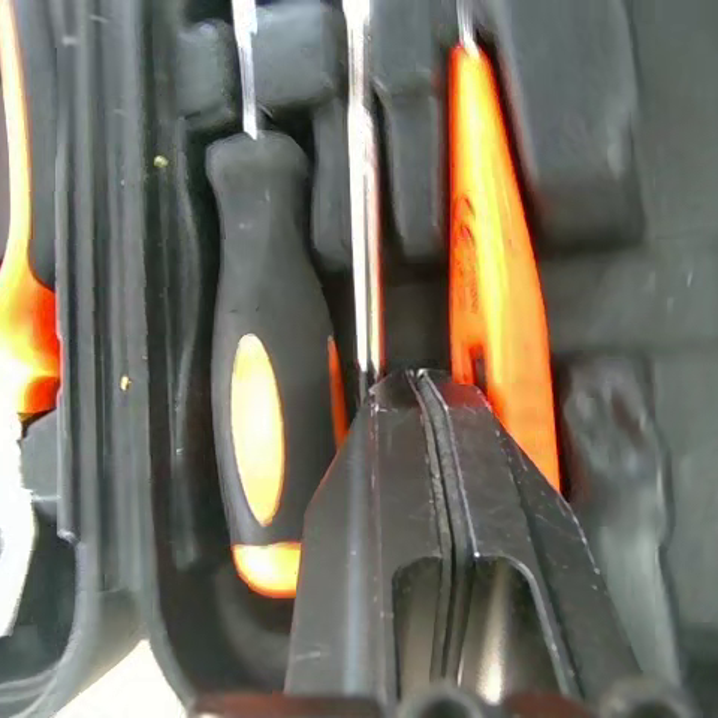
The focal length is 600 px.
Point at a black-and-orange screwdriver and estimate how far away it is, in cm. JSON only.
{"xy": [275, 419], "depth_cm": 10.0}
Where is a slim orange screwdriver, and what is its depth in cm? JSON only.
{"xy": [498, 325], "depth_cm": 9.3}
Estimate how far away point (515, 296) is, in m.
0.095
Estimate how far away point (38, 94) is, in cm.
11.8
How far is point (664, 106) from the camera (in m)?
0.106
